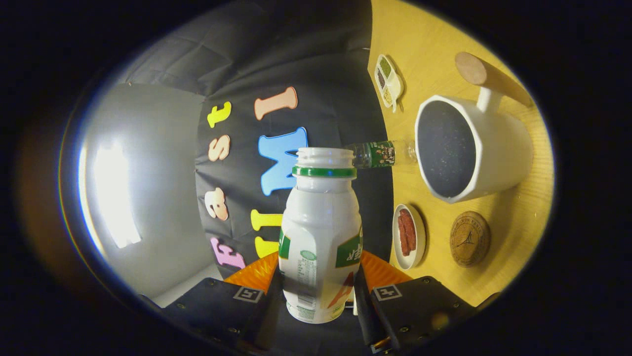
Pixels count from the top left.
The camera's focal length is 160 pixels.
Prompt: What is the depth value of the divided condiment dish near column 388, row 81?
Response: 34 centimeters.

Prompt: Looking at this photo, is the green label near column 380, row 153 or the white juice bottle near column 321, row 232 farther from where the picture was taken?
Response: The green label.

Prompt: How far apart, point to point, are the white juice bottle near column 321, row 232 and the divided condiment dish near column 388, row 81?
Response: 48 centimeters.

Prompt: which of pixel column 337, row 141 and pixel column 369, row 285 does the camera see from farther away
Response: Pixel column 337, row 141.

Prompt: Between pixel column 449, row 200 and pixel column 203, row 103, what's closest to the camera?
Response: Pixel column 449, row 200.

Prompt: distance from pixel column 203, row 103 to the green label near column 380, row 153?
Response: 136 centimeters.

